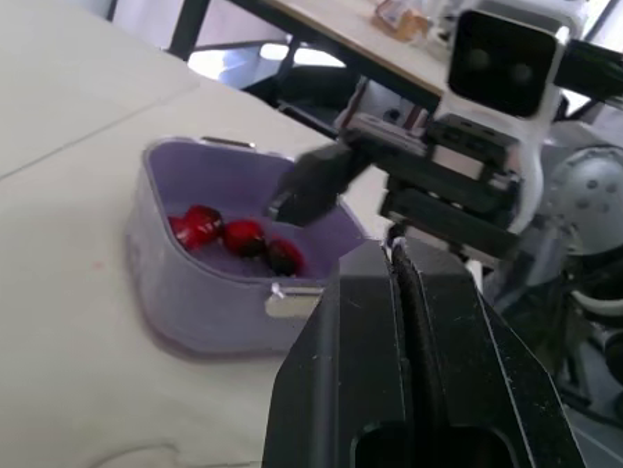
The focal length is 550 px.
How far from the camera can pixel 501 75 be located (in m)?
0.207

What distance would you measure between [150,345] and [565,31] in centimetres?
26.8

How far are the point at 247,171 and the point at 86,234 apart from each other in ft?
0.396

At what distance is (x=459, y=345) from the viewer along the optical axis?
0.064 meters

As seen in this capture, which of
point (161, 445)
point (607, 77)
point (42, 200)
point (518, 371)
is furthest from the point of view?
point (42, 200)

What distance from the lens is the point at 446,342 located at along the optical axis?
0.209ft

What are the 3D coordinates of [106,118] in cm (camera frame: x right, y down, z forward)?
(-18.9, -10.6, 50.8)

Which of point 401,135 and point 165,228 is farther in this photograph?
point 165,228

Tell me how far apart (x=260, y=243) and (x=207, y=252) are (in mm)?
38

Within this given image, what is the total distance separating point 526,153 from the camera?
221 mm

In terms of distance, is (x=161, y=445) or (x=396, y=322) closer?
(x=396, y=322)

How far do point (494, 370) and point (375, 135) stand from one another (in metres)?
0.163

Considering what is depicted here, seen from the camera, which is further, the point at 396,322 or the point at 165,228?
the point at 165,228

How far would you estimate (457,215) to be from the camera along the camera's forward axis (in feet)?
0.694

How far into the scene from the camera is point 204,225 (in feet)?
1.243

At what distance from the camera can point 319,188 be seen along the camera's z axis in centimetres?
18.8

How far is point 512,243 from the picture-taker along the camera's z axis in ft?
0.670

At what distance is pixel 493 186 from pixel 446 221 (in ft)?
0.075

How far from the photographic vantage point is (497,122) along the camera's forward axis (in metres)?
0.221

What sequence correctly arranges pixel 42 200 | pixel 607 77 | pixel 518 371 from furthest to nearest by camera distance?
pixel 42 200 > pixel 607 77 > pixel 518 371

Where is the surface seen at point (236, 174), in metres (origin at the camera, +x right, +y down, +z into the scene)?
(-0.056, -0.045, 0.413)

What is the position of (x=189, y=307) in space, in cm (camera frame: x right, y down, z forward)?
(-6.4, 3.9, 29.4)

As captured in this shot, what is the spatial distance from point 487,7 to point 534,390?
0.174 meters
